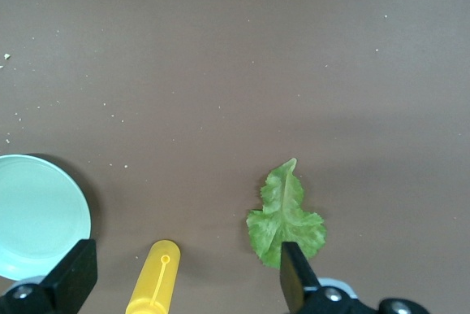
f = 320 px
> If we cropped this photo down to only its right half, would the yellow squeeze bottle @ (148,307) still be in it?
No.
> Panning a tight window horizontally from the green lettuce leaf toward the yellow squeeze bottle @ (148,307): is that a pan to the right or left?
Left.
> From the camera's view, which way, right or left, would the gripper need to slide to meet the green lettuce leaf?
Right.
> Cropping away the lower part of the picture bit by bit, which of the yellow squeeze bottle @ (148,307) or the green lettuce leaf is the last to remain?
The green lettuce leaf.
> If you slide a card upward over the picture from the bottom, which of the green lettuce leaf or the yellow squeeze bottle @ (148,307) disappears later?
The green lettuce leaf.
